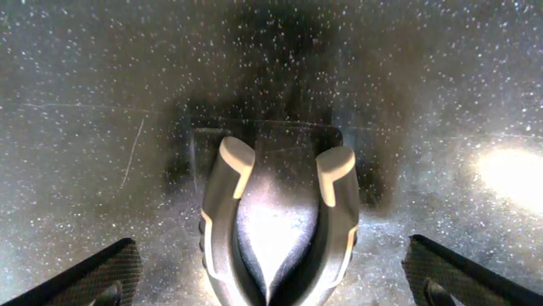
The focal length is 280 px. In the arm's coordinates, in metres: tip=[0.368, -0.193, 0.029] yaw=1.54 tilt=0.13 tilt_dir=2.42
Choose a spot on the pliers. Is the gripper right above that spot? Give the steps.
Pliers: at (306, 289)
Where the gripper would land: (265, 226)
Gap right in the image ≈ 0.017 m
Gap up in the image ≈ -0.018 m
Image right, in the arm's axes = (cos(yaw), sin(yaw)) = (cos(1.54), sin(1.54)) = (0.031, 1.000)
Image up, in the arm's axes = (-sin(yaw), cos(yaw)) = (-1.000, 0.031)
Move = gap right × image right + gap up × image up = 0.017 × (0.031, 1.000) + (-0.018) × (-1.000, 0.031) = (0.019, 0.016) m
Goal = tip + move = (0.368, -0.193) + (0.019, 0.016) = (0.387, -0.177) m
Distance to move = √(0.019² + 0.016²) = 0.025 m
Lined up (within 0.02 m)? 0.025 ≥ 0.02, so no
